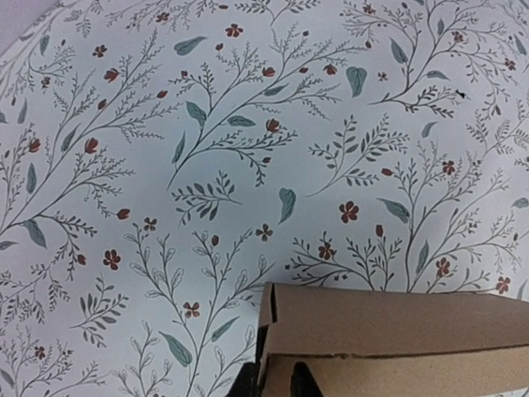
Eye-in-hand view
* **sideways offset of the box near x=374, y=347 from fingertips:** Right: 3.3 cm.
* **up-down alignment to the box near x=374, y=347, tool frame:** Up: 0.5 cm.
